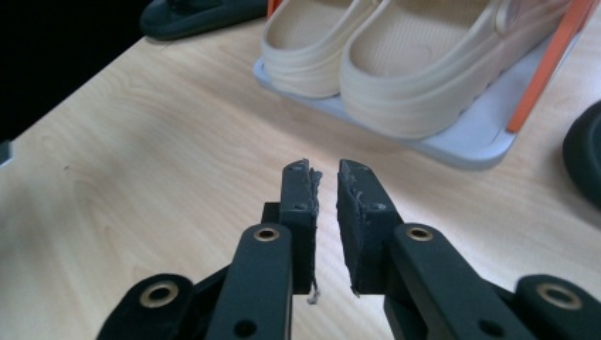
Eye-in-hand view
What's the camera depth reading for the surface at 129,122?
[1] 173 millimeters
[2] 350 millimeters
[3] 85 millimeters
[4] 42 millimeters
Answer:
[2]
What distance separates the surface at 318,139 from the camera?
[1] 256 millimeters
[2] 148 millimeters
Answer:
[1]
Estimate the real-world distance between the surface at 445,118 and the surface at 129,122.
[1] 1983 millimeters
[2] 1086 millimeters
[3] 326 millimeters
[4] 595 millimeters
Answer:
[3]
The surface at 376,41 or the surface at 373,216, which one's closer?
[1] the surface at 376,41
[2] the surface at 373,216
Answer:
[2]
